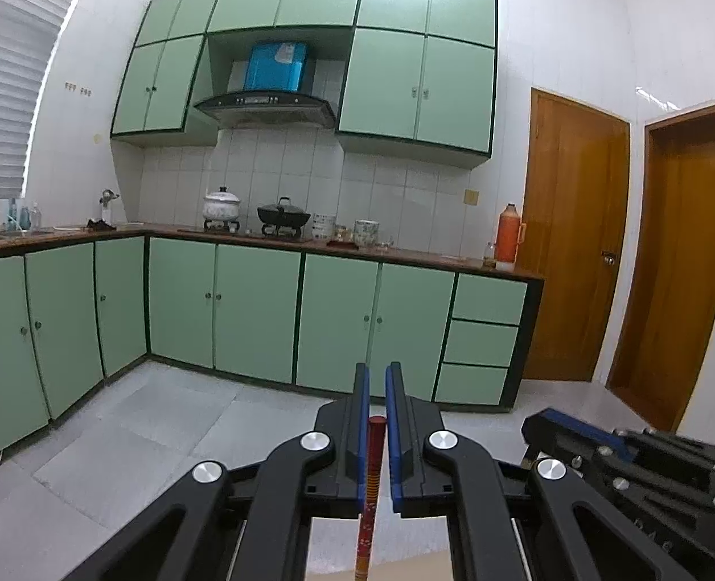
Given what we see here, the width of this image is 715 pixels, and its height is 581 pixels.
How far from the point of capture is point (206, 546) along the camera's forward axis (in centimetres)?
4.9

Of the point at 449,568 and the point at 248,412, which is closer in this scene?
the point at 449,568

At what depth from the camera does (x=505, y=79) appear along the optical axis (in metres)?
1.845

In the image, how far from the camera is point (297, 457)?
0.073m

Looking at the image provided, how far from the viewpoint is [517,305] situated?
1.594 m

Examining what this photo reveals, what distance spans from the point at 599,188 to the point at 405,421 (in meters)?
2.590

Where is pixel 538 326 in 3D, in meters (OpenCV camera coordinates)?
(1.232, 0.255, 2.152)

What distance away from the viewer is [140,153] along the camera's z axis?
2049 mm

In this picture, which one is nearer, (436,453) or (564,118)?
(436,453)

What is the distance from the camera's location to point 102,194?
5.509 feet

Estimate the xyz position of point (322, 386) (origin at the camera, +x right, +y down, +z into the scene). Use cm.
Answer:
(-18.4, 49.4, 176.0)

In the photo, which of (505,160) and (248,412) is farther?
(505,160)

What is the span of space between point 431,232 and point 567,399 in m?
1.419

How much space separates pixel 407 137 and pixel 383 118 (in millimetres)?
154

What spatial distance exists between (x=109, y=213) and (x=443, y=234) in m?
2.106

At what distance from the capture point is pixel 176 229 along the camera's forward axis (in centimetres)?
179.8

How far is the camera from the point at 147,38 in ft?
5.013

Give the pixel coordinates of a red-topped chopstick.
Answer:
(368,510)
